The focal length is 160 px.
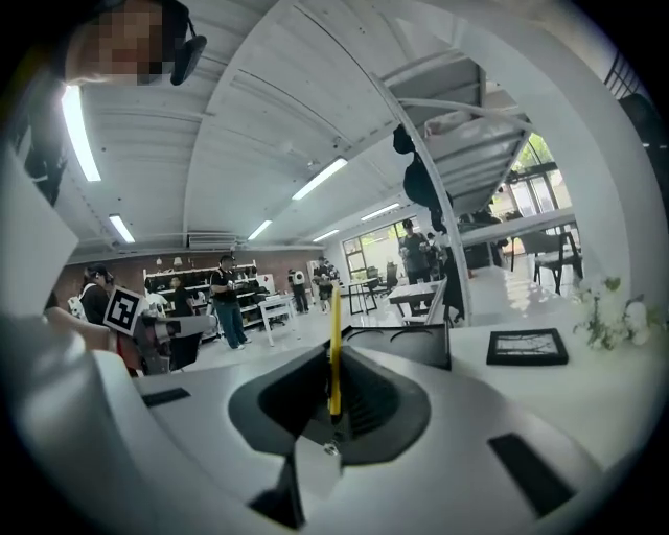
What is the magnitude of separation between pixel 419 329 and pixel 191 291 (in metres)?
4.802

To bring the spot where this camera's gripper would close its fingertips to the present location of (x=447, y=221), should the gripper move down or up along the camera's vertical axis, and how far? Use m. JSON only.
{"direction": "up", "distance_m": 0.218}

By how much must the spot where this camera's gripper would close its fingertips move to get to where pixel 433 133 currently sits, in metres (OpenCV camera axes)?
(0.400, -0.608, 0.359)

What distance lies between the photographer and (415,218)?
4665 millimetres

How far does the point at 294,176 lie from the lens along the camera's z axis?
265.6 cm

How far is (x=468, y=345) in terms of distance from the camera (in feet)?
0.955

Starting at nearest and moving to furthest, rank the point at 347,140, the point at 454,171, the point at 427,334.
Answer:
the point at 427,334, the point at 454,171, the point at 347,140

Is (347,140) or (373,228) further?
(373,228)

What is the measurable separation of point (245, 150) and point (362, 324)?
3601 millimetres

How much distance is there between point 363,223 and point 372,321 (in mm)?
3114

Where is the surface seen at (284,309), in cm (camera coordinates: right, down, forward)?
(-107.2, 84.8, 306.4)

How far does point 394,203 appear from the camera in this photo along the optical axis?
4170 millimetres

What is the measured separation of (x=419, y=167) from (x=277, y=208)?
369.2 cm

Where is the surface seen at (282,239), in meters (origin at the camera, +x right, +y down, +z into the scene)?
(-1.816, -0.950, 5.024)

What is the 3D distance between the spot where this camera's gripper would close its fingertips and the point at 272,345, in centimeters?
310.8

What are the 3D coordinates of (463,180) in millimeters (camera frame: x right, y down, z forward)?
(912, -638, 869)

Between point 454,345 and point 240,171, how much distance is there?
3.173 meters

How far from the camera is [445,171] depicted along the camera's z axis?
0.764 metres

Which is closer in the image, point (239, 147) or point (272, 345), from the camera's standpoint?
point (239, 147)

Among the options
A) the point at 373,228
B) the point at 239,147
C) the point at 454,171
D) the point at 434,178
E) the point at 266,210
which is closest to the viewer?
the point at 434,178

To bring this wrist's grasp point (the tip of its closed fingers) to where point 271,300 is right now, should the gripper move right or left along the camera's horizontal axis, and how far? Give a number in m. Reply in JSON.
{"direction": "left", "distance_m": 1.243}

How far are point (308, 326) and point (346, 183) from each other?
11.298 feet

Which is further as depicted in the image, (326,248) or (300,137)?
(326,248)

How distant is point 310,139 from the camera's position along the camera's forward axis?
6.226 feet

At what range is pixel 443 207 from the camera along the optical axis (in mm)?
470

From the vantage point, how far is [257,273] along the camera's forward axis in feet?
15.613

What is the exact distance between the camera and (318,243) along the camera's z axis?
5.191 m
